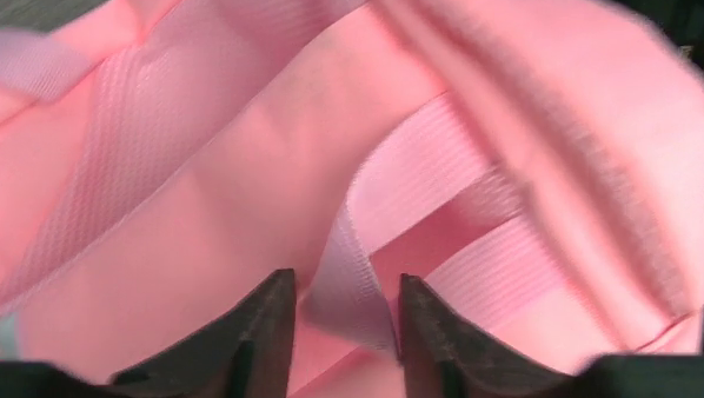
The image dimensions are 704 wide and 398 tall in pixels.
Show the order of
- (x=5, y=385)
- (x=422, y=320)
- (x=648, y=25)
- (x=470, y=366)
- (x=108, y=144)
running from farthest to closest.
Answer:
(x=108, y=144) > (x=648, y=25) > (x=422, y=320) > (x=470, y=366) > (x=5, y=385)

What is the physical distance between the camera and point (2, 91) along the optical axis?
22.9 centimetres

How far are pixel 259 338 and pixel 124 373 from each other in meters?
0.03

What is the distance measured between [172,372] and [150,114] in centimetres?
18.8

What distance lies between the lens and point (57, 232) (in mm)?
228

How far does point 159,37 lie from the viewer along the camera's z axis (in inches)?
9.70

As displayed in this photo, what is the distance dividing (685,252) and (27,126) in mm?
265

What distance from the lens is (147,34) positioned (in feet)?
0.81

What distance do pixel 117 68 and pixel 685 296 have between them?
24.8 centimetres

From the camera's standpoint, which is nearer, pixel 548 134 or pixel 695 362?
pixel 695 362

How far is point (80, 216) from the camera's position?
229 millimetres

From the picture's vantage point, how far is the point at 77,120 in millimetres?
239

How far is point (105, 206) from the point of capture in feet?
0.76

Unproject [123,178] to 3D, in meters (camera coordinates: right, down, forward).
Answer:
(-0.105, -0.009, 0.233)

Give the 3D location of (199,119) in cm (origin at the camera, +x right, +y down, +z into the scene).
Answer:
(-7.0, -3.6, 23.6)

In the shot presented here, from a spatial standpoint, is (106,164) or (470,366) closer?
(470,366)

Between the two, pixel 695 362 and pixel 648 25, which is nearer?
pixel 695 362

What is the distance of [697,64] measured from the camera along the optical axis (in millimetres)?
204

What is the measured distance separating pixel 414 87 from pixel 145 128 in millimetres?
139

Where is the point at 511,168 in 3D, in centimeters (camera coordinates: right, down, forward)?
(4.9, -0.9, 15.6)

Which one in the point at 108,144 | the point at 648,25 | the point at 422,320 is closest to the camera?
the point at 422,320

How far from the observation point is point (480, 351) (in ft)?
0.28

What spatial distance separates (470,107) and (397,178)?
0.03m
